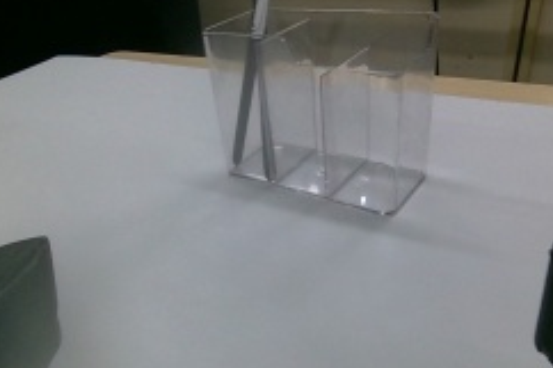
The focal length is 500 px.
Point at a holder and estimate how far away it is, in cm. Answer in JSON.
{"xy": [323, 113], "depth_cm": 27.8}
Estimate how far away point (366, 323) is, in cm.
22.4
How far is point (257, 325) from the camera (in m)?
0.23
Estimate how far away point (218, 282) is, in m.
0.26
